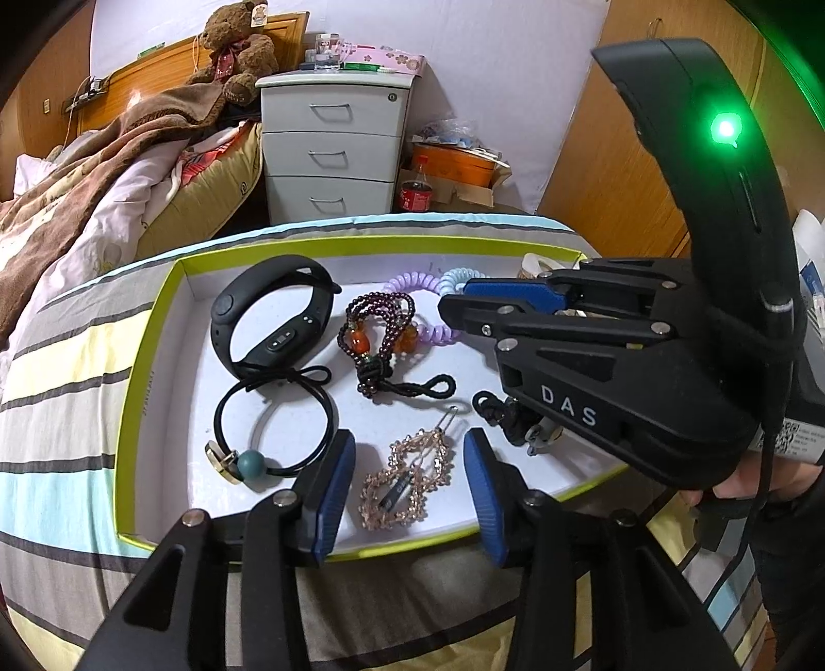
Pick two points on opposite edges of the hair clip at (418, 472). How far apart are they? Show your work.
Actual size ≈ 2.5 cm
Edge pixels: (390, 451), (437, 487)
Size in the image = sqrt((437 - 390)^2 + (487 - 451)^2) = 59 px
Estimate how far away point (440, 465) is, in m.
0.129
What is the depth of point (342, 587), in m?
0.097
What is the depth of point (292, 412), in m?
0.134
